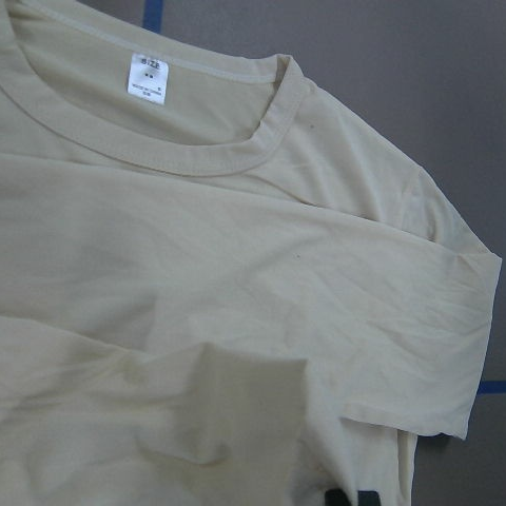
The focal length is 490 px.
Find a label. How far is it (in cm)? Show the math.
Location: (147, 79)
Endpoints: (129, 75), (166, 82)
Apparent size = √((166 − 129)² + (82 − 75)²) = 38 px
True size ≈ 2.0 cm
Distance from the camera = focal length × true size / apparent size = 490 × 2.0 / 38 = 25.8 cm
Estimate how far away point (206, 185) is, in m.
0.28
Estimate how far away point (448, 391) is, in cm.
34.9
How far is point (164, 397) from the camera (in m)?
0.25
